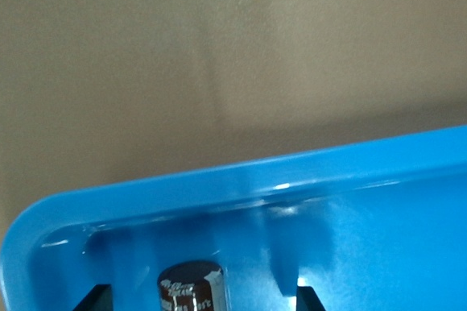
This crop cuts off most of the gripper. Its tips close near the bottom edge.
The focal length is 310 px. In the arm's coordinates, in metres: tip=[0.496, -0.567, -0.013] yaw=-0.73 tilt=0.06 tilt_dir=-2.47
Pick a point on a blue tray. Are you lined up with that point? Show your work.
Blue tray: at (370, 223)
Where the gripper would land: (204, 302)
Gap right in the image ≈ 0.082 m
Gap up in the image ≈ 0.044 m
Image right, in the arm's axes = (cos(yaw), sin(yaw)) = (cos(-0.73), sin(-0.73)) = (0.745, -0.667)
Image up, in the arm's axes = (-sin(yaw), cos(yaw)) = (0.667, 0.745)
Move = gap right × image right + gap up × image up = 0.082 × (0.745, -0.667) + 0.044 × (0.667, 0.745) = (0.090, -0.022) m
Target = tip + move = (0.496, -0.567) + (0.090, -0.022) = (0.586, -0.589) m
Distance to move = √(0.090² + (-0.022)²) = 0.093 m
Lined up (within 0.02 m)? 0.093 ≥ 0.02, so no
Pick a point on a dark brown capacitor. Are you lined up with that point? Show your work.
Dark brown capacitor: at (192, 286)
Where the gripper would land: (204, 302)
Gap right in the image ≈ -0.001 m
Gap up in the image ≈ 0.026 m
Image right, in the arm's axes = (cos(yaw), sin(yaw)) = (cos(-0.73), sin(-0.73)) = (0.745, -0.667)
Image up, in the arm's axes = (-sin(yaw), cos(yaw)) = (0.667, 0.745)
Move = gap right × image right + gap up × image up = -0.001 × (0.745, -0.667) + 0.026 × (0.667, 0.745) = (0.017, 0.020) m
Target = tip + move = (0.496, -0.567) + (0.017, 0.020) = (0.513, -0.547) m
Distance to move = √(0.017² + 0.020²) = 0.026 m
Lined up (within 0.02 m)? 0.026 ≥ 0.02, so no
